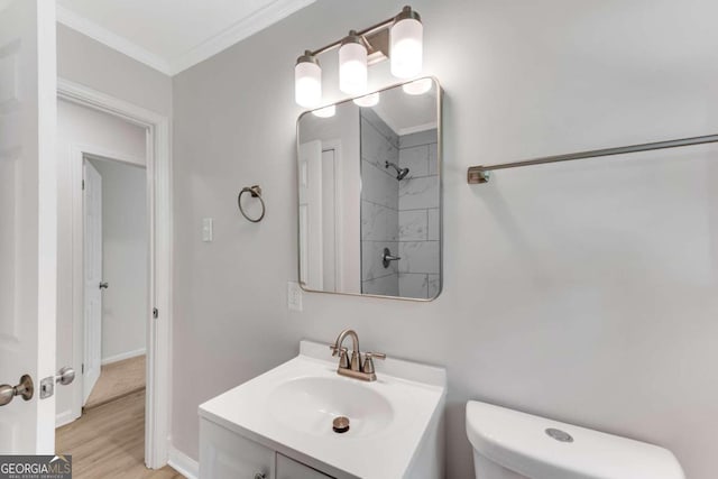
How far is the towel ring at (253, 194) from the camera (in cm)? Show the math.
Edges: (253, 185), (253, 223)
Actual size ≈ 17.9 cm
Size in the image = 223 - 185 = 38 px
Focal length ≈ 310 px
Depth = focal length × actual size / size in the image = 310 × 17.9 / 38 = 146.0 cm
